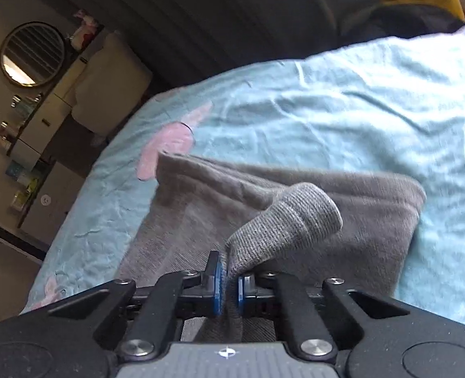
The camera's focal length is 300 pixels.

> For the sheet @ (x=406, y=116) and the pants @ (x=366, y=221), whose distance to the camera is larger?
The sheet.
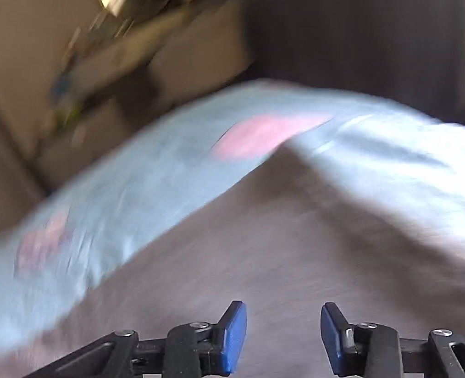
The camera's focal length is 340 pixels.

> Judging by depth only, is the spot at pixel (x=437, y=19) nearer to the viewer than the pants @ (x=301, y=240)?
No.
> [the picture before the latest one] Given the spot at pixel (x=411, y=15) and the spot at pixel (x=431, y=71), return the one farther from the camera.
The spot at pixel (x=411, y=15).
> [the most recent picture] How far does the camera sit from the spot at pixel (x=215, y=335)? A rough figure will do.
About 0.09m.
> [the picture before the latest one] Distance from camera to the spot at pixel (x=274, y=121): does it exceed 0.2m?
Yes.
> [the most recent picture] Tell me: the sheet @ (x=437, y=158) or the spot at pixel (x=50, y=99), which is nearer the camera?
The sheet @ (x=437, y=158).
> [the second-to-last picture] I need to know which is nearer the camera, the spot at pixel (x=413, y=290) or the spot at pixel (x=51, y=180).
The spot at pixel (x=413, y=290).
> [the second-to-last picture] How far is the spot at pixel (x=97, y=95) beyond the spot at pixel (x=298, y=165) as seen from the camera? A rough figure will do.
About 0.96m.
